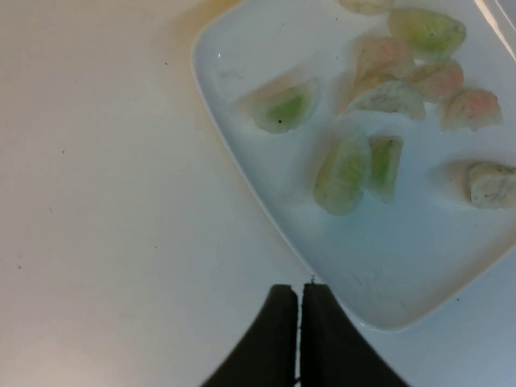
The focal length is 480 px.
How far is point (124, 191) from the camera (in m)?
0.292
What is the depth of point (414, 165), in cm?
33.8
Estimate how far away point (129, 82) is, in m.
0.302
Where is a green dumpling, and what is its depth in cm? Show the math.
Pixel: (432, 33)
Opposite edges: (388, 26), (461, 43)
Size in pixels = sqrt((461 - 388)**2 + (43 - 26)**2) = 75 px
True size ~ 5.2 cm
Depth = focal length * true size / size in pixels = 480 * 5.2 / 75 = 33.3 cm
